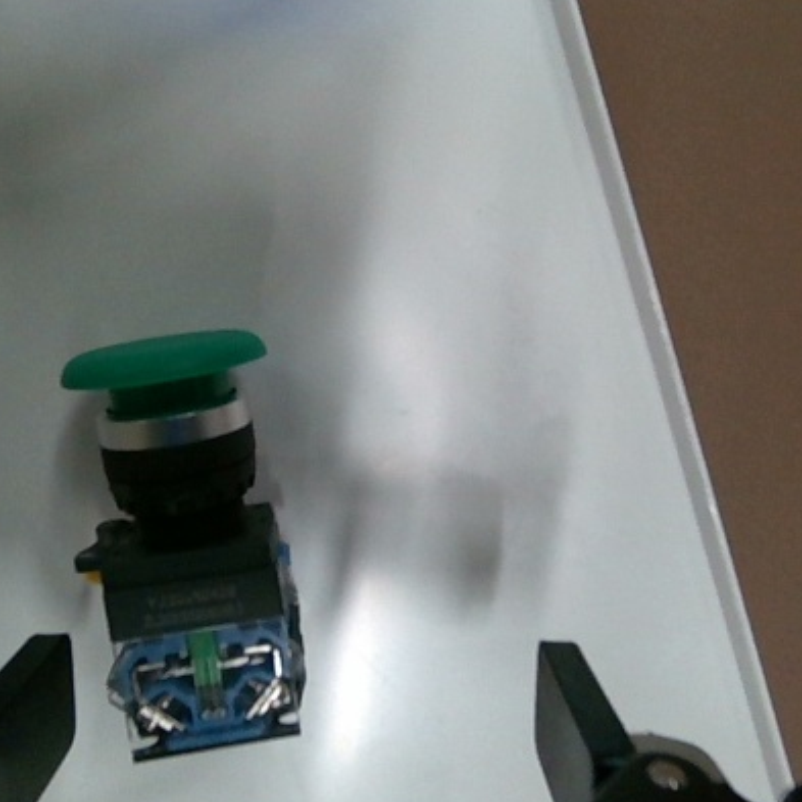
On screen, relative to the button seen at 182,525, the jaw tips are lower.
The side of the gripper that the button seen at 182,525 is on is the left.
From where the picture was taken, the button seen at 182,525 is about 15 centimeters away.
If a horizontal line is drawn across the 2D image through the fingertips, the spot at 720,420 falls above it.
